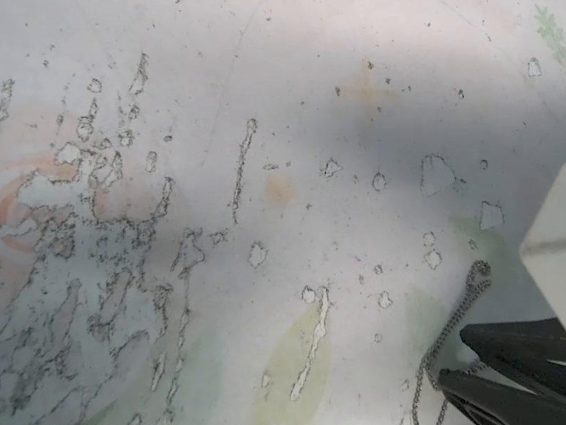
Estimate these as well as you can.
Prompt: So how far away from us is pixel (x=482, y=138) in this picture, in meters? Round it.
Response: roughly 0.23 m

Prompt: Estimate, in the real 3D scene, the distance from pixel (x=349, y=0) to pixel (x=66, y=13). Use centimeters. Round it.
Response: roughly 12 cm

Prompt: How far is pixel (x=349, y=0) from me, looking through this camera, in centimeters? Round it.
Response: roughly 22 cm

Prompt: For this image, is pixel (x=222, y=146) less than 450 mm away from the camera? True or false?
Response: true

